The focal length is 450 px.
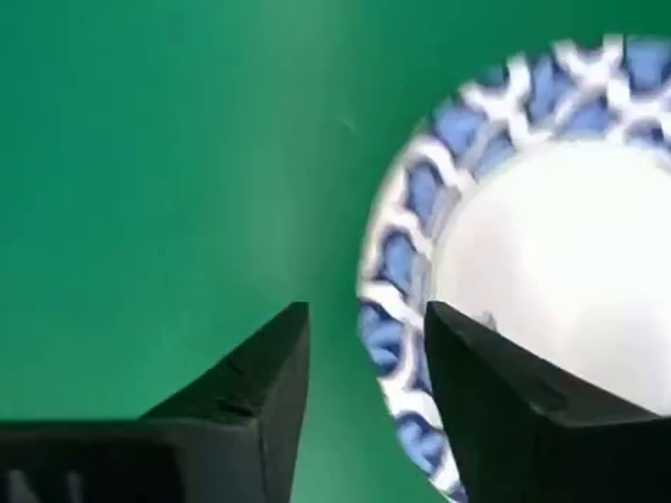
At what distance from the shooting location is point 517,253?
0.660 feet

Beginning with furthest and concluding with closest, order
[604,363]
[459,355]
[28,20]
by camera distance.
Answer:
[28,20] > [604,363] > [459,355]

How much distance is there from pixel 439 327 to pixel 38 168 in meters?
0.207

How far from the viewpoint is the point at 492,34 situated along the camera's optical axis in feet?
0.695

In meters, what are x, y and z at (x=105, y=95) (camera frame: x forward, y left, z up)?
(0.214, 0.109, 0.074)

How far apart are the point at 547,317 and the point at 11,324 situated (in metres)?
0.242

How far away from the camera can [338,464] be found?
19.8 cm

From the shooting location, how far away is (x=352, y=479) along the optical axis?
0.198 m

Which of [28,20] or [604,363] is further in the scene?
[28,20]

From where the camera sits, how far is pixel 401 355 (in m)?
0.159

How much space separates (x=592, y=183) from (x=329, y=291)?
124 millimetres

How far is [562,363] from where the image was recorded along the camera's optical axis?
7.64 inches

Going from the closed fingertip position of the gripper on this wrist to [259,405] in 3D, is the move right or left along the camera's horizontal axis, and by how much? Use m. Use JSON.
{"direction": "left", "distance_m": 0.020}

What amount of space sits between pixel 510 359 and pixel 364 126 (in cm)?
15.4

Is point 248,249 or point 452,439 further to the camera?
point 248,249

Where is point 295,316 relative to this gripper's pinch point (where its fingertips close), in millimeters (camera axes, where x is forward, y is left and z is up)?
(-14, 19, 5)

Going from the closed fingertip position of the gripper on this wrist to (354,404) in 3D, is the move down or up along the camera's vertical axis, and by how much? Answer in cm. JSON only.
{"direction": "down", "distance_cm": 4.9}

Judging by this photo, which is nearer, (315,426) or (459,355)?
(459,355)

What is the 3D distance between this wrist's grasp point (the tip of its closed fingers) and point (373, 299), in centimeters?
5.2

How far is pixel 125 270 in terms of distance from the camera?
0.207 m

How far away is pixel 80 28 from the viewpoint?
21.7cm

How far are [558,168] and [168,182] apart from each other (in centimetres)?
17.5

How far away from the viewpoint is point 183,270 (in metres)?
0.206

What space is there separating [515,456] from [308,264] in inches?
5.71

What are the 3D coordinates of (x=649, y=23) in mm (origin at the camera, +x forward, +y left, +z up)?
(210, -147, 107)

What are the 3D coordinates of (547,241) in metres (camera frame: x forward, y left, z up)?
(0.201, -0.094, 0.005)

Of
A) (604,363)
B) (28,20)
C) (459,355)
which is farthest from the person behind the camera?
(28,20)
